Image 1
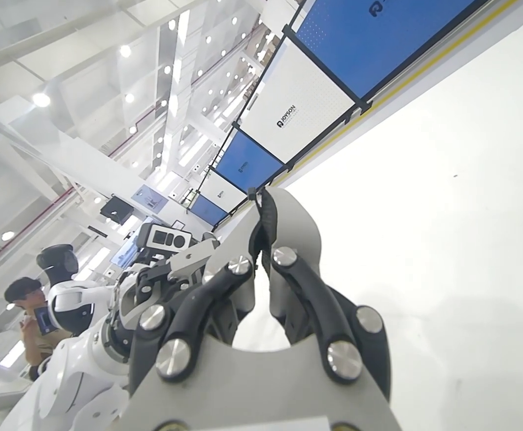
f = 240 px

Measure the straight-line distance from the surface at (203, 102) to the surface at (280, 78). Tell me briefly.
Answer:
Looks like 5.37 m.
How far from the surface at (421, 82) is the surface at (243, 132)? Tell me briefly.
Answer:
Just about 2.19 m.
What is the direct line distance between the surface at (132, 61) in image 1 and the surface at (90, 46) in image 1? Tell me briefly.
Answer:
Around 1.13 m, point to point.
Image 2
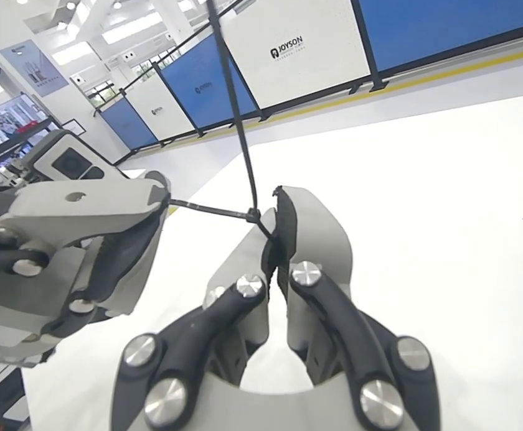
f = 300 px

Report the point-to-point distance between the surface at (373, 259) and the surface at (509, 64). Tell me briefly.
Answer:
Just about 2.05 m.
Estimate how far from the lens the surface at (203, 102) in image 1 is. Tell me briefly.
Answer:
Around 6.88 m.
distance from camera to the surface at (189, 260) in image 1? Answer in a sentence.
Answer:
It's 0.21 m away.
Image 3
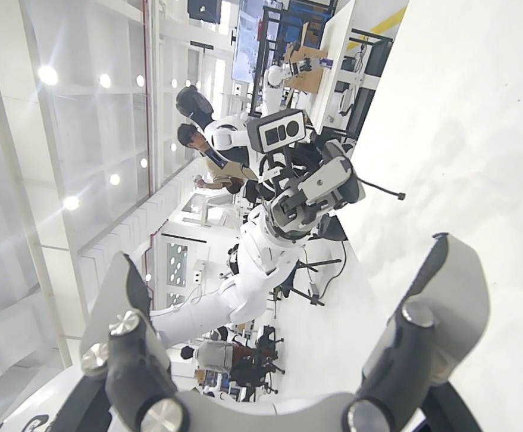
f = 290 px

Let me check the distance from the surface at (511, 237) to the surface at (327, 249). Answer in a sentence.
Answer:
I get 2.75 m.
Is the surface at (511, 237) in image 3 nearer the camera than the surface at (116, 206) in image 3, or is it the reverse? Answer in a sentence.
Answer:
The surface at (511, 237) in image 3 is closest.
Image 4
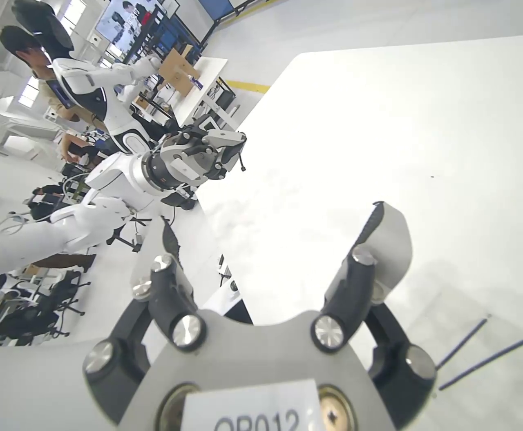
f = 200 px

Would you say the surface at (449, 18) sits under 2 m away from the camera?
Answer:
yes
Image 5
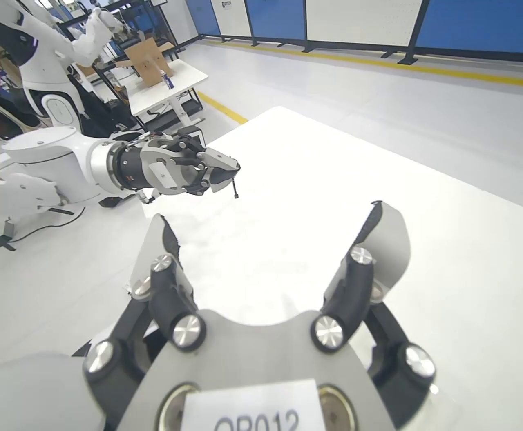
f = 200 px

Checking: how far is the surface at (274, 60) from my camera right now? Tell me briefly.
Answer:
Close to 2.62 m.
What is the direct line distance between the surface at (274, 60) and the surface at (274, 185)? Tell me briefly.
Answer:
Straight line: 2.98 m.
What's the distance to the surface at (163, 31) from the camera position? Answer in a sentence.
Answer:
Its depth is about 3.85 m.
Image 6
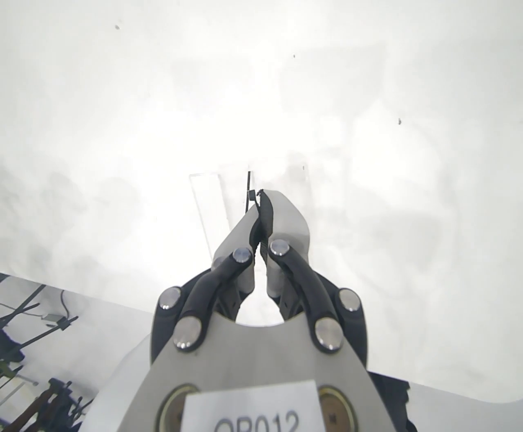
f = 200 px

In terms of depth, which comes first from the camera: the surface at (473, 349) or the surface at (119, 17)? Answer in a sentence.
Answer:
Pretty sure it's the surface at (119, 17).
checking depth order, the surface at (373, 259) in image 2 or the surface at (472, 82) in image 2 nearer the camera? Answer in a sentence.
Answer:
That would be the surface at (373, 259) in image 2.
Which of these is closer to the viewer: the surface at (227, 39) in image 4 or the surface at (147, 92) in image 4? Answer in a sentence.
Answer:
The surface at (147, 92) in image 4 sits closer.
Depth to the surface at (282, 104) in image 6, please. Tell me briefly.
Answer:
0.15 m or so.
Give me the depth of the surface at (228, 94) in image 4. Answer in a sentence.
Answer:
It's about 2.38 m away.
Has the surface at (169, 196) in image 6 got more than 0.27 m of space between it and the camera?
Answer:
no
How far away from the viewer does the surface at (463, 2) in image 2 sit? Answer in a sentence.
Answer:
It's 1.62 m away.
